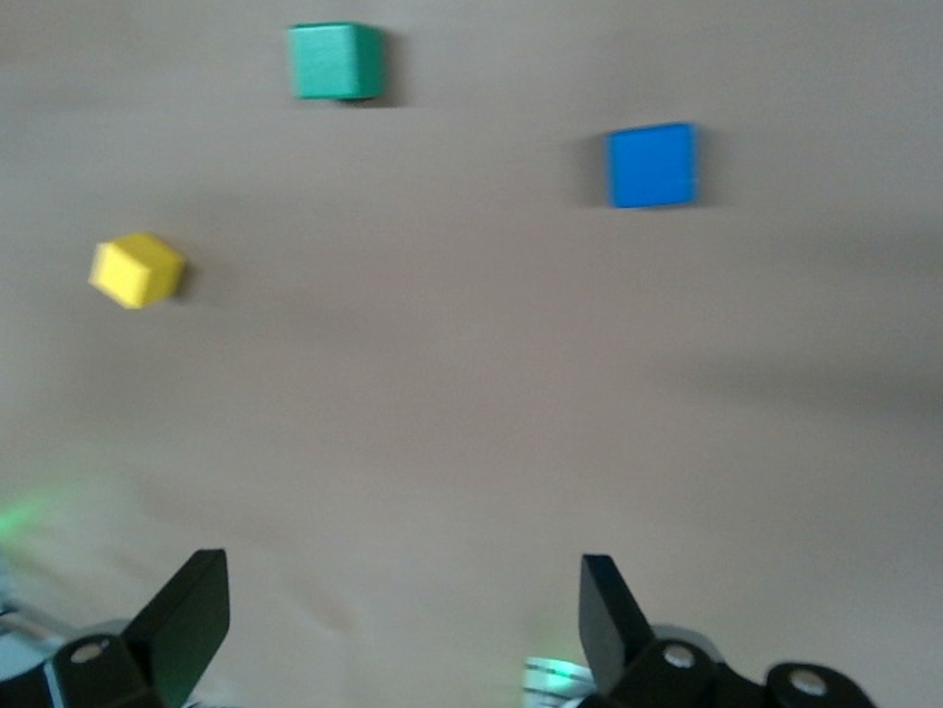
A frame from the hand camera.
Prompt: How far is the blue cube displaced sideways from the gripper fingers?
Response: Right 5.7 in

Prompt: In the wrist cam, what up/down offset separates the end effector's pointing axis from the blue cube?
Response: Up 6.0 in

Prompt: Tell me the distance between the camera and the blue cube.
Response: 15.4 in

